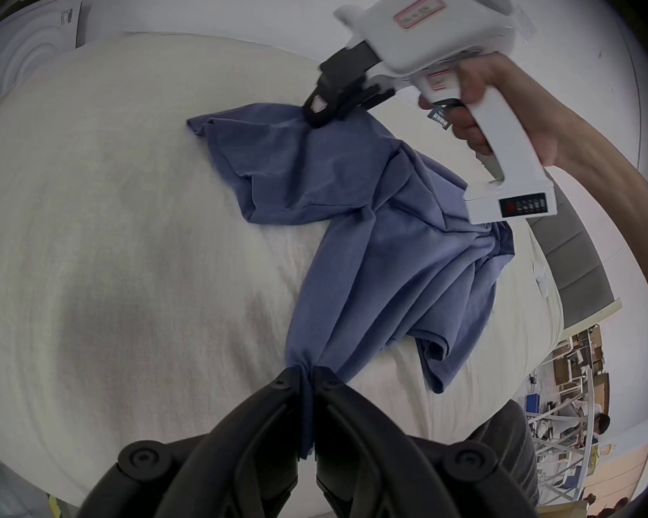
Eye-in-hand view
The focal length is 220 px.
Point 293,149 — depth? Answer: About 20.2 cm.
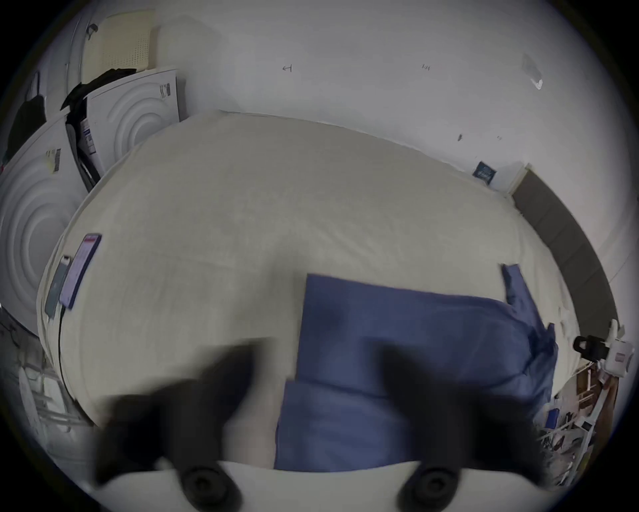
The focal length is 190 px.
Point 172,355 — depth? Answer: About 15.4 cm.
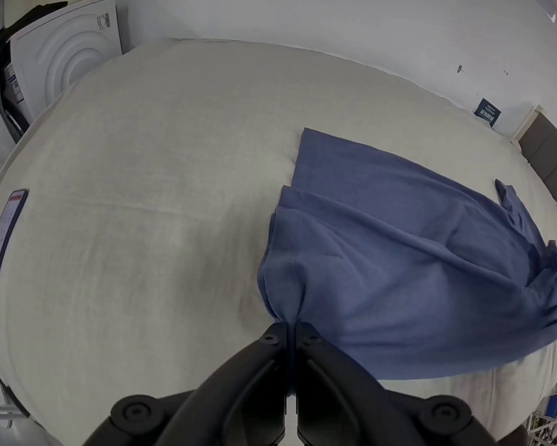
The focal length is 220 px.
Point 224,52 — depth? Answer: About 52.0 cm.
